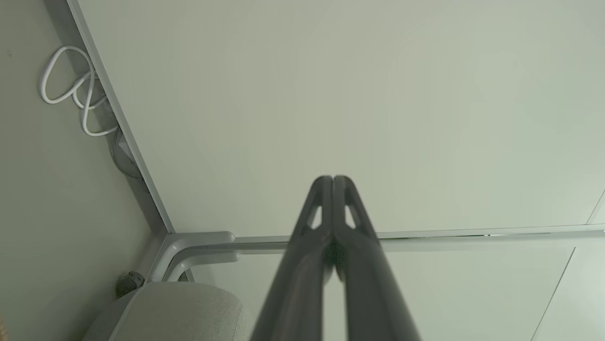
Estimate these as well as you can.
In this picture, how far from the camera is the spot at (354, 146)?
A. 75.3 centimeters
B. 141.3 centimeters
A
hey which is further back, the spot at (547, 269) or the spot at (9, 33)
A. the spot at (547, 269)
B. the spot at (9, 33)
A
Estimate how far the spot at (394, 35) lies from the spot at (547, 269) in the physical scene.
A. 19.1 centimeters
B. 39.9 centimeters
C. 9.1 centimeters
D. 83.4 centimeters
D
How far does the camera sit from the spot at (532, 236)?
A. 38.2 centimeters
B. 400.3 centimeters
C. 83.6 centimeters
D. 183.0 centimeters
C
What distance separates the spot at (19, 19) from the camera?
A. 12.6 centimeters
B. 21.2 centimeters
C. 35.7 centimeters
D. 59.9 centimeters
D
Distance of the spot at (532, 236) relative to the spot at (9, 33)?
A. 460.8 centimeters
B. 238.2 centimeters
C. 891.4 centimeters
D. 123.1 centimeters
D
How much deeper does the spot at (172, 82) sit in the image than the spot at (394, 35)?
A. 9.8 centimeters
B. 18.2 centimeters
A
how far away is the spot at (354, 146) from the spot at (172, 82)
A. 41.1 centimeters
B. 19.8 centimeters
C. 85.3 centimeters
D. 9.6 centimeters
A
